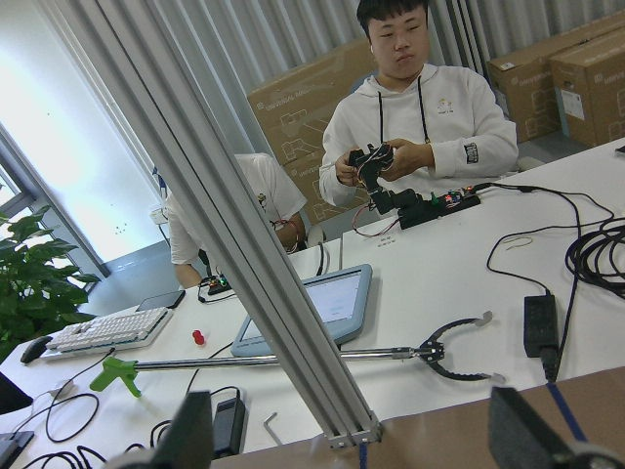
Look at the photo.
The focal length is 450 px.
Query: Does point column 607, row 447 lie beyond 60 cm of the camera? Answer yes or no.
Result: no
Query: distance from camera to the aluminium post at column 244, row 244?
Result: roughly 43.5 cm
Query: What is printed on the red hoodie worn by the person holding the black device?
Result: The hoodie is white, not red, and it has a small logo on the chest and a dark patch on the sleeve.
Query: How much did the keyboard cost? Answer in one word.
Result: Unknown
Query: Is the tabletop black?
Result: No, the tabletop is white.
